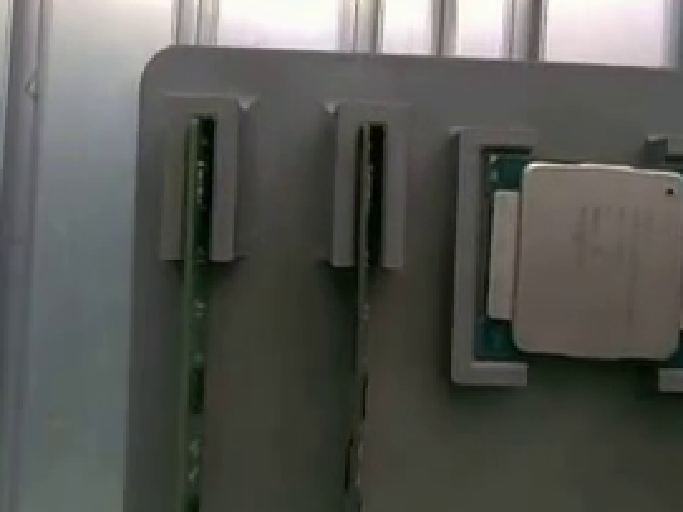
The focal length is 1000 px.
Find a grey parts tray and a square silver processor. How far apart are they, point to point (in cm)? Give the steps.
Grey parts tray: pixel (601, 503), depth ≈ 23.4 cm
Square silver processor: pixel (601, 245), depth ≈ 22.0 cm
Difference in the image plane ≈ 6.1 cm
Depth difference = 23.4 − 22.0 = 1.4 cm
Straight-line distance = √(difference in the image plane² + depth difference²) = √(6.1² + 1.4²) = 6.3 cm
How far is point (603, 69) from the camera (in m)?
0.236
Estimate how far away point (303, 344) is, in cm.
23.2
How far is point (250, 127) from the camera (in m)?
0.233
